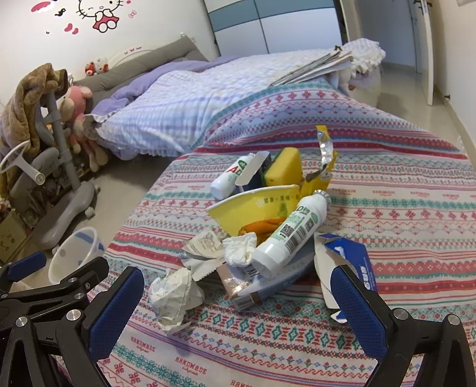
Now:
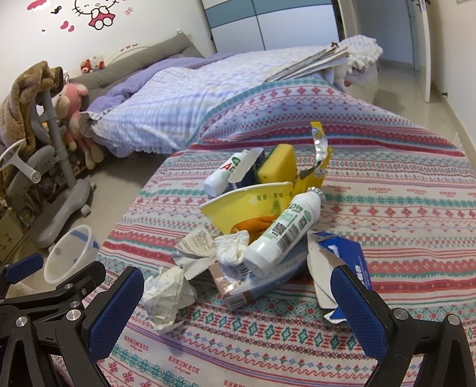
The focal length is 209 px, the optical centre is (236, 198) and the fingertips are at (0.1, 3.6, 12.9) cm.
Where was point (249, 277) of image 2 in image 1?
[257, 278]
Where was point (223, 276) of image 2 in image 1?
[231, 277]
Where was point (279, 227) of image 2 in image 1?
[287, 229]
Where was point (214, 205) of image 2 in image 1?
[221, 208]
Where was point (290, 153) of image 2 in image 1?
[296, 157]
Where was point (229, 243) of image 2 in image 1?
[237, 244]
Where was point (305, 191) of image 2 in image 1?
[311, 194]
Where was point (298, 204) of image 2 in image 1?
[305, 207]
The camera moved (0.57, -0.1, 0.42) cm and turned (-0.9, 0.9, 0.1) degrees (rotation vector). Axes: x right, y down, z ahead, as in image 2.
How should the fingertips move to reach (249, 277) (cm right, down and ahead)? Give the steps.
Match in image 1: (257, 278)
Lens distortion: small
Corrected for the turn = (257, 278) rotated by (0.9, -0.9, -0.1) degrees = (254, 274)
Parallax in x = 254 − 249 = 5 px, too small to triangulate
Estimated depth ≈ 20.5 cm
Right of the camera ≈ 1.3 cm
Down from the camera ≈ 8.1 cm
Offset = (right, down, depth) − fingertips = (1.3, 8.1, 20.5) − (0.1, 3.6, 12.9) = (1.2, 4.5, 7.6) cm
Between the fingers? no
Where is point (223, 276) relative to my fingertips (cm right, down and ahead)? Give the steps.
Match in image 1: (231, 277)
Lens distortion: small
Corrected for the turn = (231, 277) rotated by (0.9, -0.9, -0.1) degrees = (228, 273)
Parallax in x = 228 − 223 = 5 px, too small to triangulate
Estimated depth ≈ 21.6 cm
Right of the camera ≈ -1.5 cm
Down from the camera ≈ 8.4 cm
Offset = (right, down, depth) − fingertips = (-1.5, 8.4, 21.6) − (0.1, 3.6, 12.9) = (-1.6, 4.8, 8.7) cm
Between the fingers? no
